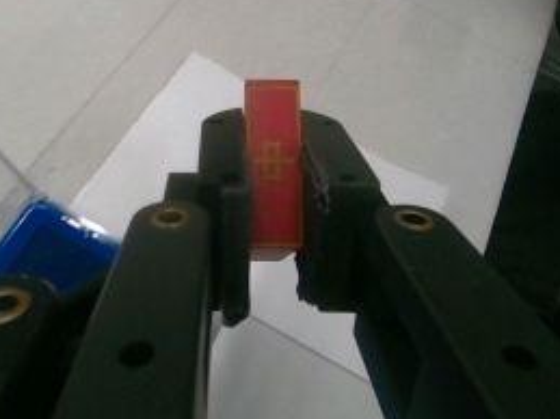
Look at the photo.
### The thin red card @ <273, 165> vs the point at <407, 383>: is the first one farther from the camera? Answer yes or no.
yes

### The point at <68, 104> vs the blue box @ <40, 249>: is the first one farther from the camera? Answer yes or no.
yes

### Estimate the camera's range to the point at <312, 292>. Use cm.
Its depth is about 9.5 cm.

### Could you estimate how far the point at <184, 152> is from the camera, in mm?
Looks like 213 mm.

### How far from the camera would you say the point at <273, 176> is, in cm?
10.3 cm.

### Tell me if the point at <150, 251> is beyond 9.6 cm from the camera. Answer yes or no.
no

